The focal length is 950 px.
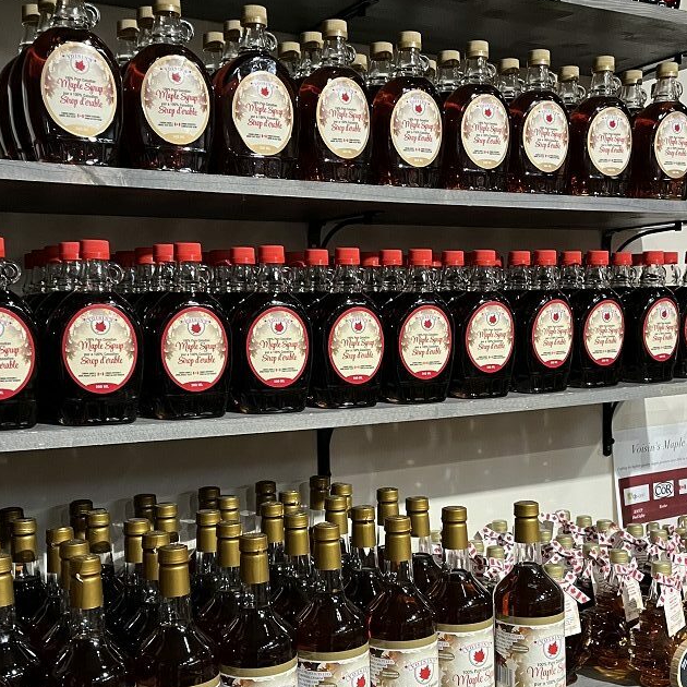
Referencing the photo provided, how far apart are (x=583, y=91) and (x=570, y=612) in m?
1.04

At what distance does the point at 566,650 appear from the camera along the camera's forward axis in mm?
1809

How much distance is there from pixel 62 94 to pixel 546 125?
913mm

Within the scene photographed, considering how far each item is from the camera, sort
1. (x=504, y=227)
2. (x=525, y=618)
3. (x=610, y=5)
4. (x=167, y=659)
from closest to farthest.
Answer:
(x=167, y=659) → (x=525, y=618) → (x=610, y=5) → (x=504, y=227)

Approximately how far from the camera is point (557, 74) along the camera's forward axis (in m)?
2.13

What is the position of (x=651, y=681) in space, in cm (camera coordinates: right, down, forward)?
(57, 63, 177)

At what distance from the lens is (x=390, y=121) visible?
63.5 inches

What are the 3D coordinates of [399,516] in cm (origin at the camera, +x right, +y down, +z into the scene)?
(8, 25, 137)

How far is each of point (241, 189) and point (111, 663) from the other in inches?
26.7

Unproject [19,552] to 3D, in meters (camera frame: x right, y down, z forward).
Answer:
(-0.46, 0.29, 1.34)

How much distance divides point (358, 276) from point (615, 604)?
0.84 metres

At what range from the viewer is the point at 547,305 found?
1770 mm

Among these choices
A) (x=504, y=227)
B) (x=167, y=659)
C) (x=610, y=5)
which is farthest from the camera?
(x=504, y=227)

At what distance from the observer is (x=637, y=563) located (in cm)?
194

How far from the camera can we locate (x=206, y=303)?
1.40m

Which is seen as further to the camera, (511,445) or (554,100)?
(511,445)

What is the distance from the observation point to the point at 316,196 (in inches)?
58.0

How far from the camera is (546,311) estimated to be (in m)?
1.77

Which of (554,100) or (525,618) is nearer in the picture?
(525,618)

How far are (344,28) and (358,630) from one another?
0.95 metres

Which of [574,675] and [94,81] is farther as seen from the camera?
[574,675]

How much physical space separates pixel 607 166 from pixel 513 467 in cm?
74

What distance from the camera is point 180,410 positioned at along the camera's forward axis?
54.8 inches
